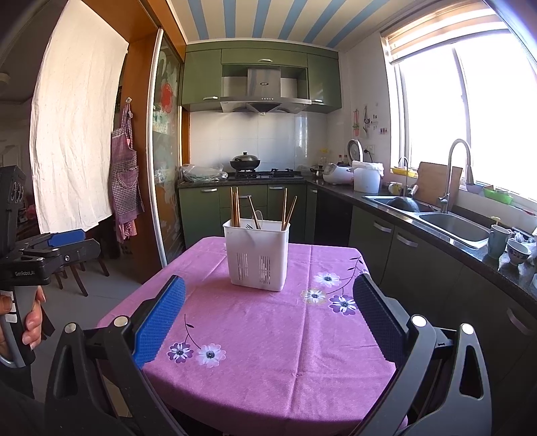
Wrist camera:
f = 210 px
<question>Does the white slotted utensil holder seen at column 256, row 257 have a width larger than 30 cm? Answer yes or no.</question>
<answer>no</answer>
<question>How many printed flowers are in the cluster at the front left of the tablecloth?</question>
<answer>two flowers</answer>
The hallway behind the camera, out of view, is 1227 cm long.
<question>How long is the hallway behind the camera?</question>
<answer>1227 cm</answer>
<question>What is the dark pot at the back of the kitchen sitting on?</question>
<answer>on the stove</answer>
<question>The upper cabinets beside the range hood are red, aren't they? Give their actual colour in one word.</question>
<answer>Green</answer>
